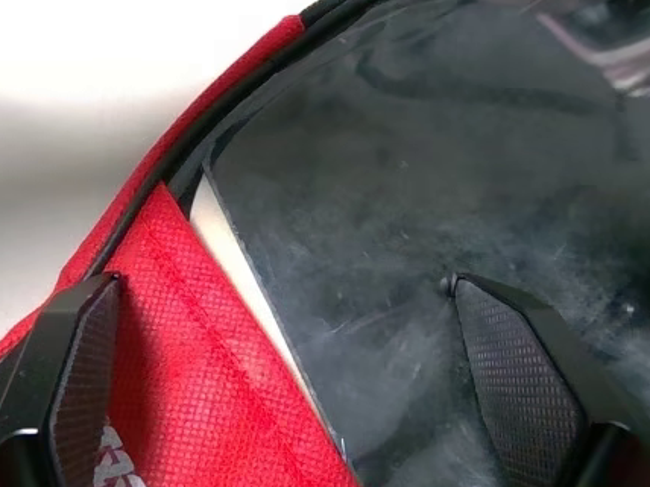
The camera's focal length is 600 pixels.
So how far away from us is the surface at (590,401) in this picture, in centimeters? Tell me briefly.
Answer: The distance between the lens and the surface at (590,401) is 8.8 cm.
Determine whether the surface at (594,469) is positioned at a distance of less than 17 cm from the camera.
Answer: Yes.
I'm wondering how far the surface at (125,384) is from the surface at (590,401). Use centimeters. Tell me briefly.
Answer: The 3D distance between the surface at (590,401) and the surface at (125,384) comes to 9.1 cm.
